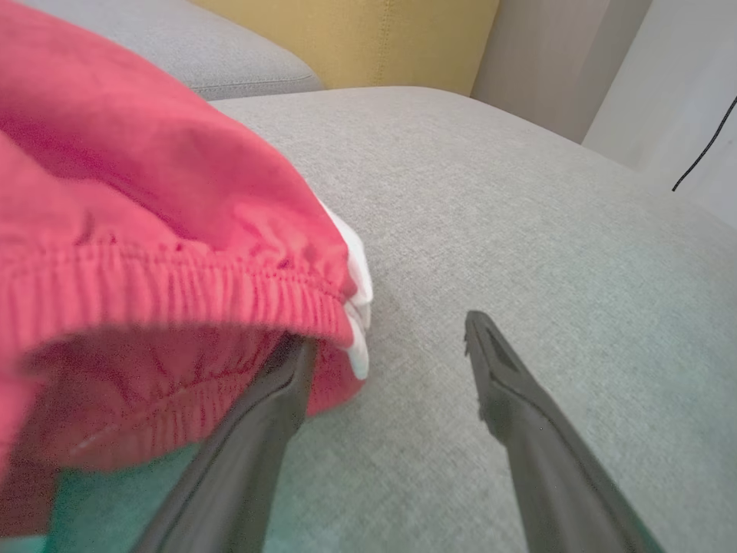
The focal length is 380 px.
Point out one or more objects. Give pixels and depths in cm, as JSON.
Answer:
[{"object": "gathered elastic waistband", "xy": [153, 284], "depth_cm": 7.5}]

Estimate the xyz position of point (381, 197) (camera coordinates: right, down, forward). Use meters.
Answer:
(0.008, -0.051, 0.243)

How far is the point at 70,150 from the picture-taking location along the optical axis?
9.1cm

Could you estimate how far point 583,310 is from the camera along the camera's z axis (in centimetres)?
20.3

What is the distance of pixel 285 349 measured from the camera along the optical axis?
0.09 meters

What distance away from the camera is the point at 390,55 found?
0.59 meters

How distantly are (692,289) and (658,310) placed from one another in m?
0.05

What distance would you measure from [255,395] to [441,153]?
292 mm

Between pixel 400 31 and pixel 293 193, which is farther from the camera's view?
pixel 400 31

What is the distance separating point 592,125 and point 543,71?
28.1cm

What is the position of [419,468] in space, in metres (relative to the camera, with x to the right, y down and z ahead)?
(0.017, 0.064, 0.121)

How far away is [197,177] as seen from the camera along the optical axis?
103 mm

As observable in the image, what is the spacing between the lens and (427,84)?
2.172ft

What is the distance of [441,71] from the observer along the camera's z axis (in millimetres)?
664

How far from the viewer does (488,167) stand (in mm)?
324

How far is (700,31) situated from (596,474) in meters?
1.01

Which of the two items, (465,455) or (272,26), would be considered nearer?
(465,455)

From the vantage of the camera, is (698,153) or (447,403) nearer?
(447,403)
